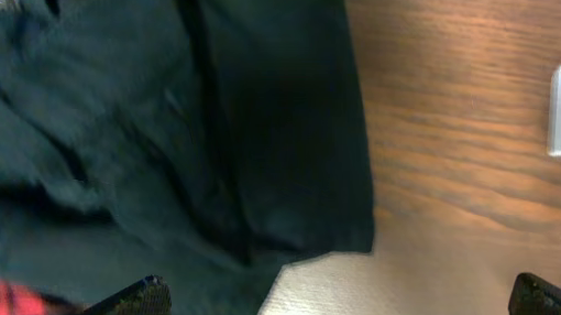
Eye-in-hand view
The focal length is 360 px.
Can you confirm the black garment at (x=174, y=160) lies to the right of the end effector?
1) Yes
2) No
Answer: 2)
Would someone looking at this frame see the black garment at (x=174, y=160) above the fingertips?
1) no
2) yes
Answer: 2)
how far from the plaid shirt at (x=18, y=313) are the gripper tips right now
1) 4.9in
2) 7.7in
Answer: 2)
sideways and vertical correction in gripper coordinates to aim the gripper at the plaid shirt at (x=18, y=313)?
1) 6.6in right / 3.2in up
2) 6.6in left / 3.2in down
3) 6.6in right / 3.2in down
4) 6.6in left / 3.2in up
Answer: 2)
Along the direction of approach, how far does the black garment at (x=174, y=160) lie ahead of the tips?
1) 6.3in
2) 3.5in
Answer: 2)
